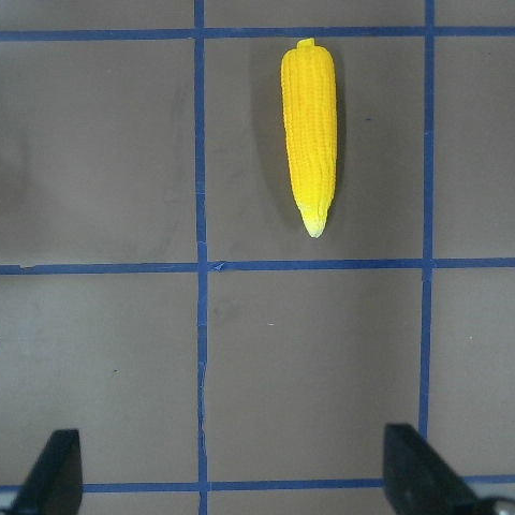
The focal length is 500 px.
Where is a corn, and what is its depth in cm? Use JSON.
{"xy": [308, 133], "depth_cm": 47.4}
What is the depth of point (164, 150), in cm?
51.5
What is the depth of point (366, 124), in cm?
51.6
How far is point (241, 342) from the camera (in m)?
0.53
